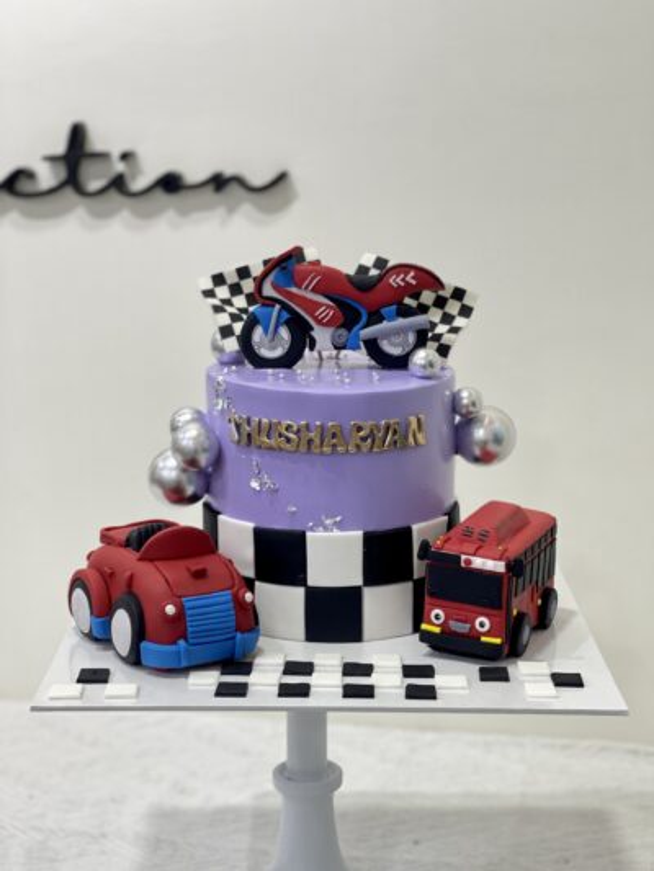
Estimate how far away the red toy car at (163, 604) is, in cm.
92.8
